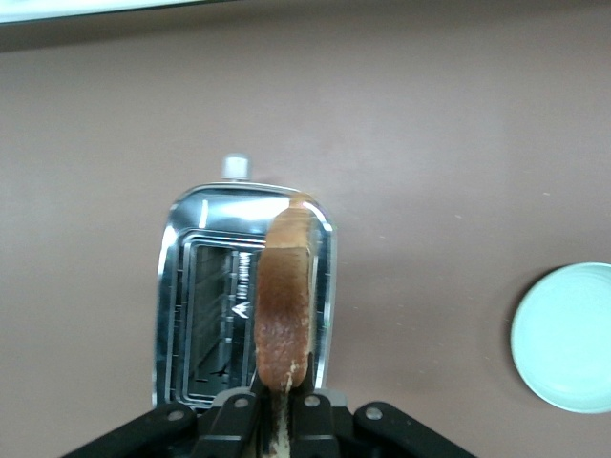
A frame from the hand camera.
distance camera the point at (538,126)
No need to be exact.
48 cm
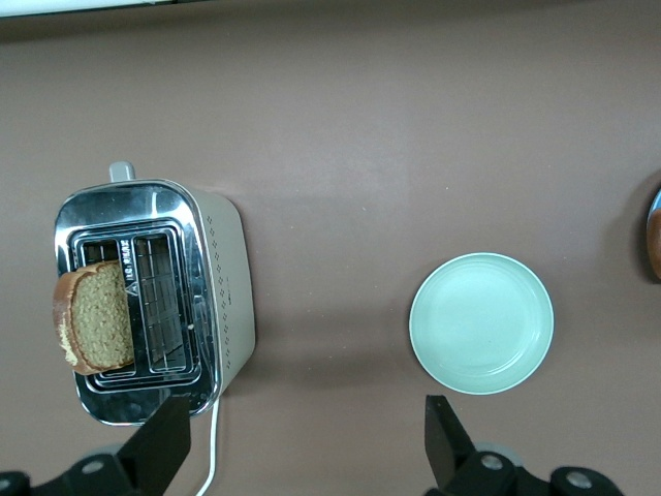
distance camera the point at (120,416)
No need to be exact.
41 cm
